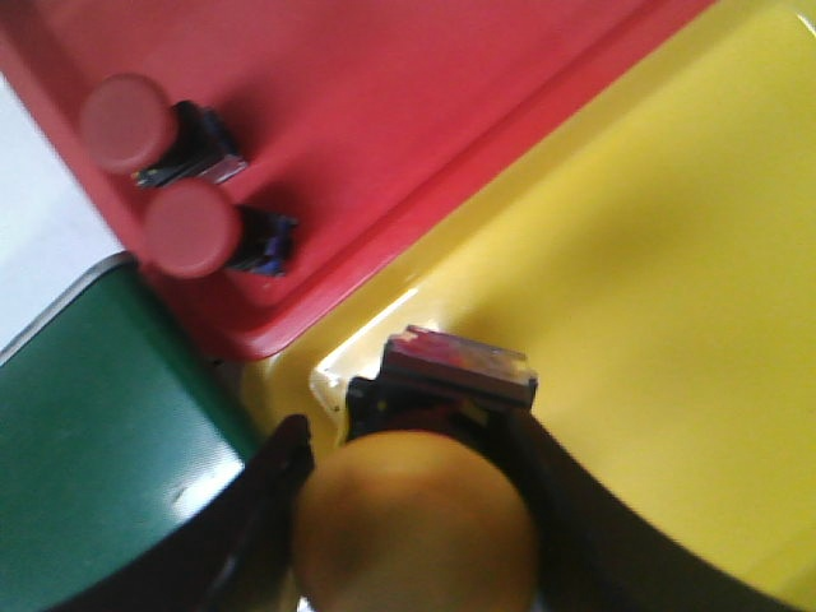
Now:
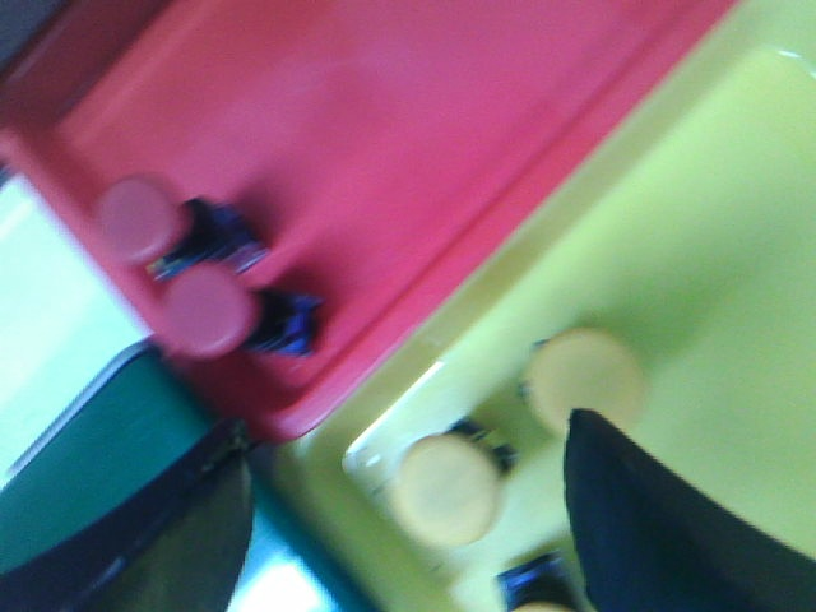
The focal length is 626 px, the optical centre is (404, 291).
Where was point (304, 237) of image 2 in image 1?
[286, 153]
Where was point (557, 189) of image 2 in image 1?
[544, 133]
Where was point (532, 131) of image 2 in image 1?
[525, 68]
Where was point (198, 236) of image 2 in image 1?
[181, 145]
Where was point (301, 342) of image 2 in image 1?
[275, 262]
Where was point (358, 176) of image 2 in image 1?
[346, 95]
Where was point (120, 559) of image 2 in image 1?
on the gripper
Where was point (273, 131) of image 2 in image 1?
[259, 37]
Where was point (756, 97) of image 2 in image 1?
[747, 58]
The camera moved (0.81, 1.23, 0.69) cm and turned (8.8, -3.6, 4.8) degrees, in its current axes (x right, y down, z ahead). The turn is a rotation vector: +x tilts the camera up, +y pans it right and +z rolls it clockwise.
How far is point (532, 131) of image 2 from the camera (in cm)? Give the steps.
Same point in image 1: (525, 68)
Lens distortion: small
Without the rotation = (525, 68) rotated by (-8.8, 3.6, -4.8) degrees = (546, 159)
Disparity in y = 159 - 131 = 28 px
Pixels from centre = 159 - 291 = -132 px
Depth = (focal length * move down - pixels from centre * move ahead) / disparity = (626 * 1.23 - (-132) * 0.69) / 28 = (769.98 - (-91.08)) / 28 = 861.06 / 28 = 30.8 cm
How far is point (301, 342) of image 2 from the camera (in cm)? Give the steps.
Same point in image 1: (275, 262)
Lens distortion: small
Without the rotation = (275, 262) rotated by (-8.8, 3.6, -4.8) degrees = (317, 367)
Disparity in y = 367 - 342 = 25 px
Pixels from centre = 367 - 291 = 76 px
Depth = (focal length * move down - pixels from centre * move ahead) / disparity = (626 * 1.23 - 76 * 0.69) / 25 = (769.98 - 52.44) / 25 = 717.54 / 25 = 28.7 cm
